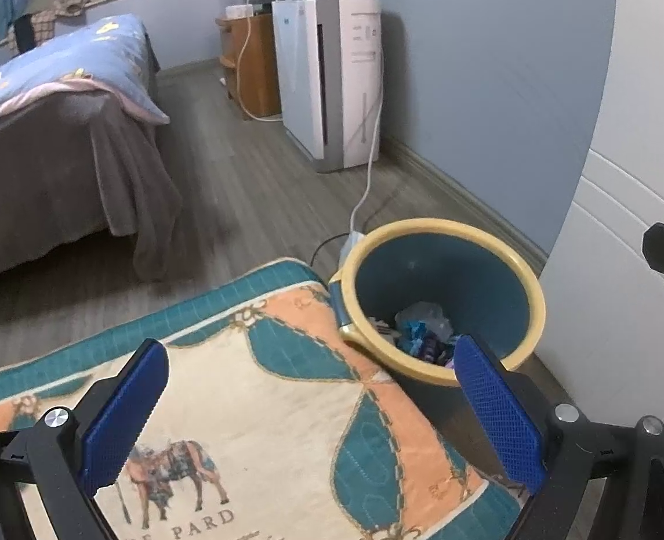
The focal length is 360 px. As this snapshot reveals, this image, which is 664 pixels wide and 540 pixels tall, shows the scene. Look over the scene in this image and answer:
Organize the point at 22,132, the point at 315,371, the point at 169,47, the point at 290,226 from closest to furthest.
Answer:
1. the point at 315,371
2. the point at 22,132
3. the point at 290,226
4. the point at 169,47

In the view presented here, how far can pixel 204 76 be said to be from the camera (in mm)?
2371

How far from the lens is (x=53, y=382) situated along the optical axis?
33.1 cm

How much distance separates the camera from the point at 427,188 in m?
1.07

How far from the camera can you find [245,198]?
1.05 metres

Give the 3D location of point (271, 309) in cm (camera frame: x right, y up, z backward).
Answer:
(-7.3, -4.9, -42.9)

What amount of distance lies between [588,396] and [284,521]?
55.8 cm

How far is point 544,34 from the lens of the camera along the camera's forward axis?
49.5 cm

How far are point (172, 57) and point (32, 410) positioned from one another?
3.15 metres

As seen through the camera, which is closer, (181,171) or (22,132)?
(22,132)

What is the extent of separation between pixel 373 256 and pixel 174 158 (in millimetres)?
1143

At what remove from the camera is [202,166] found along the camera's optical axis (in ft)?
4.01

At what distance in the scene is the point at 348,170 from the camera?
1164mm

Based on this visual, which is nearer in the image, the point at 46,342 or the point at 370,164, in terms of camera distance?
the point at 46,342

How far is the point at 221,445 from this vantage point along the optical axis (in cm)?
31.5

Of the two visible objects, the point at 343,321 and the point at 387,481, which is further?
the point at 343,321

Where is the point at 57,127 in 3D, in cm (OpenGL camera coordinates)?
(-57.2, 28.6, -53.8)

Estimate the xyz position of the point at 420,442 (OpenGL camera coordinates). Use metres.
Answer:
(0.085, -0.165, -0.307)

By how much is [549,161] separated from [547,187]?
59 mm

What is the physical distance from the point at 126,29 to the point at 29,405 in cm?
160.0

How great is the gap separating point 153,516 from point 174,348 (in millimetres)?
202

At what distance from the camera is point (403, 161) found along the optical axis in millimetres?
1144

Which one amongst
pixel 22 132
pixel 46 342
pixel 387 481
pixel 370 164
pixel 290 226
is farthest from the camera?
pixel 370 164
